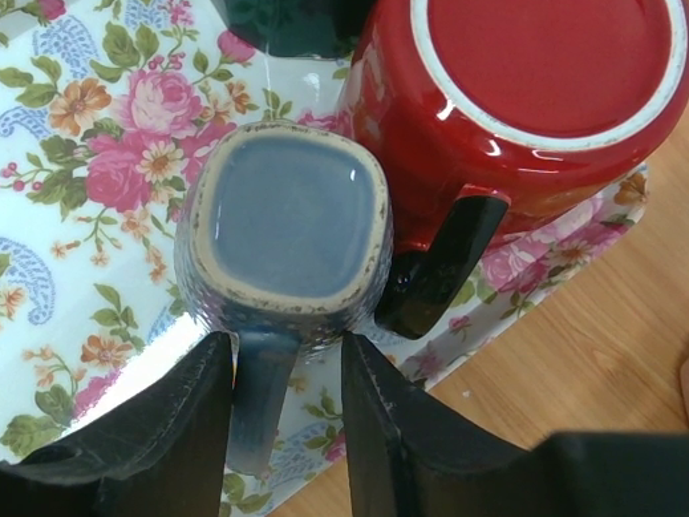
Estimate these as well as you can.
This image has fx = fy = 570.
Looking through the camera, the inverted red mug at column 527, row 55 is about 0.144 metres away.
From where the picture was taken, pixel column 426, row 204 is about 0.167 metres away.
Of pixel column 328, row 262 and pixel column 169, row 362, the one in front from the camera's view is pixel column 328, row 262.
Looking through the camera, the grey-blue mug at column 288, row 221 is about 0.125 metres away.
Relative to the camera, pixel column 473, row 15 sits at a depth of 0.144 metres.
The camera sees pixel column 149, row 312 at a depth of 0.202 metres.
